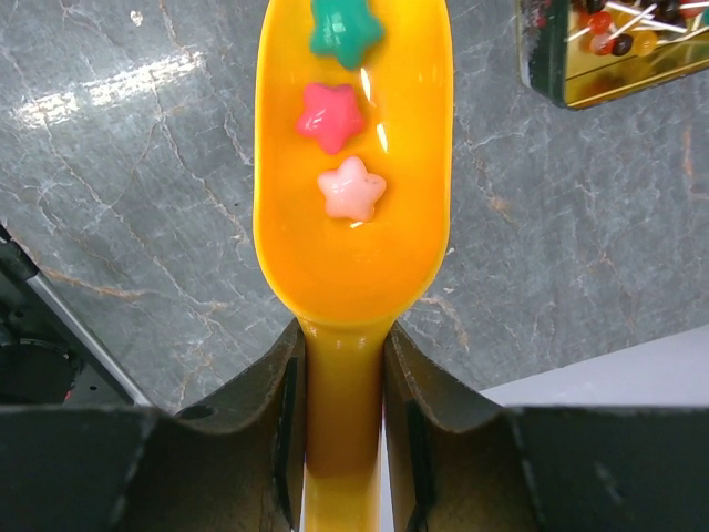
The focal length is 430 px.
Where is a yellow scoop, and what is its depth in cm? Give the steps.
Position in the image: (346, 276)
Opposite edges: (261, 264), (439, 266)
Apparent size = √((439 − 261)² + (266 − 264)²) = 178 px
Actual size ≈ 5.3 cm
Depth = focal length × actual size ÷ apparent size = 430 × 5.3 ÷ 178 = 12.8 cm
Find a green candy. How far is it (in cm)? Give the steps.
Position in the image: (346, 24)
Opposite edges: (311, 35), (382, 35)
Apparent size = 382 − 311 = 71 px
Actual size ≈ 2.2 cm
Depth = focal length × actual size ÷ apparent size = 430 × 2.2 ÷ 71 = 13.3 cm
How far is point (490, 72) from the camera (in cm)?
30.2
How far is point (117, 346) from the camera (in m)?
0.390
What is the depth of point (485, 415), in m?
0.070
